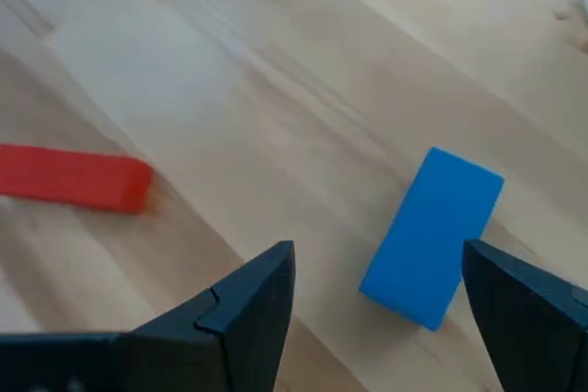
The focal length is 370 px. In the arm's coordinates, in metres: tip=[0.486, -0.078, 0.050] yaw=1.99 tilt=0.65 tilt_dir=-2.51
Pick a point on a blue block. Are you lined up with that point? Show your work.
Blue block: pixel (433, 237)
Going straight down, the gripper lands at: (388, 261)
Error right in the picture ~ 0.016 m
Error up in the picture ~ 0.008 m
Picture right, in the arm's axes = (cos(yaw), sin(yaw)) = (cos(1.99), sin(1.99)) = (-0.407, 0.913)
Picture up, in the arm's axes = (-sin(yaw), cos(yaw)) = (-0.913, -0.407)
Move = error right * picture right + error up * picture up = 0.016 * (-0.407, 0.913) + 0.008 * (-0.913, -0.407) = (-0.014, 0.011) m
Goal = tip + move = (0.486, -0.078) + (-0.014, 0.011) = (0.472, -0.067) m
Distance to move = sqrt((-0.014)**2 + 0.011**2) = 0.018 m
Lined up (within 0.02 m)? 0.018 < 0.02, so yes
